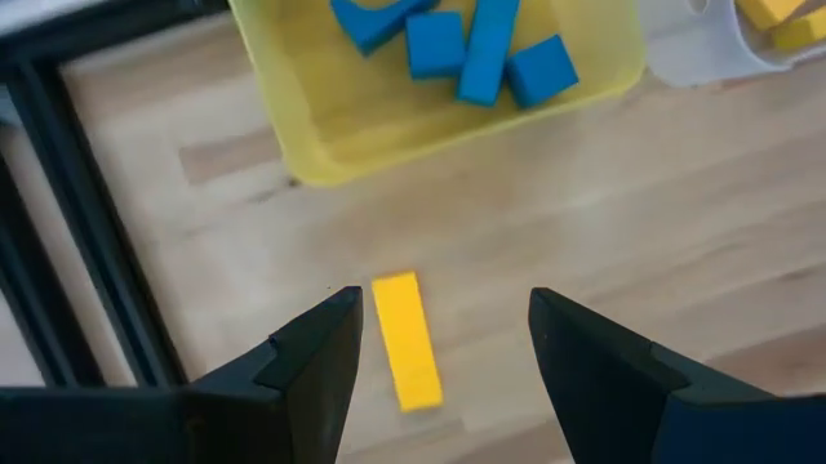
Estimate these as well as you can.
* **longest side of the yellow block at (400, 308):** 0.092 m
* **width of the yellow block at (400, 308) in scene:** 0.029 m
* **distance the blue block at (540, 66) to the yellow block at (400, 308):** 0.168 m
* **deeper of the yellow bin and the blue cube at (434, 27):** the yellow bin
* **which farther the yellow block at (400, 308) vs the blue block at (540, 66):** the yellow block
